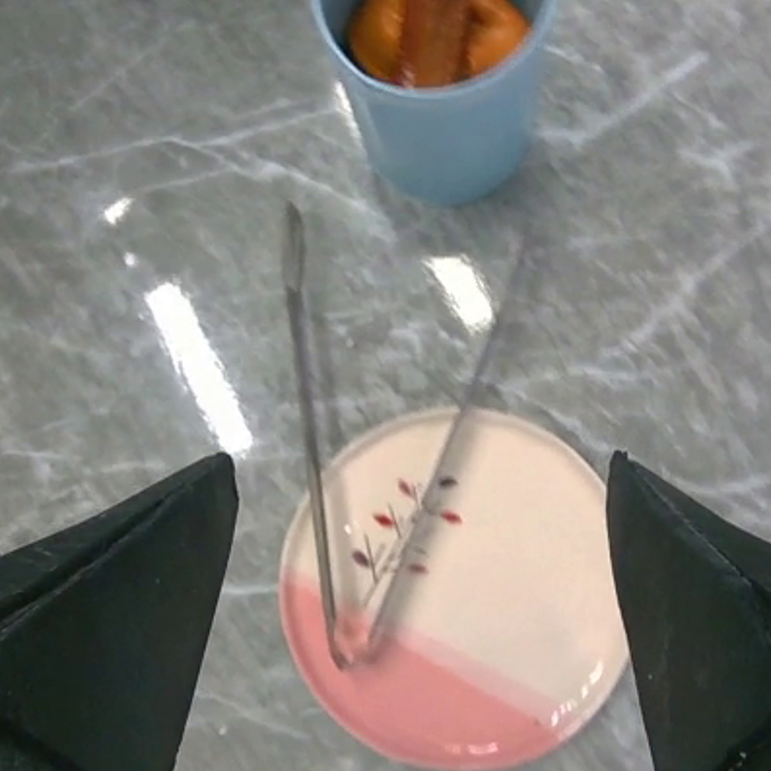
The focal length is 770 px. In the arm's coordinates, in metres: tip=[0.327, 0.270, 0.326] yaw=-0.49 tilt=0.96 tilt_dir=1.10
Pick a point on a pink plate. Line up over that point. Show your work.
Pink plate: at (503, 651)
Spot straight below the gripper: (456, 453)
Error right in the image ~ 0.028 m
Error up in the image ~ -0.116 m
Image right, in the arm's axes = (cos(yaw), sin(yaw)) = (cos(-0.49), sin(-0.49)) = (0.882, -0.471)
Image up, in the arm's axes = (-sin(yaw), cos(yaw)) = (0.471, 0.882)
Move = error right * image right + error up * image up = 0.028 * (0.882, -0.471) + (-0.116) * (0.471, 0.882) = (-0.030, -0.116) m
Target = tip + move = (0.327, 0.270) + (-0.030, -0.116) = (0.297, 0.154) m
Length of the move = sqrt((-0.030)**2 + (-0.116)**2) = 0.120 m
Lined up to begin with (within 0.02 m)? 0.120 >= 0.02, so no
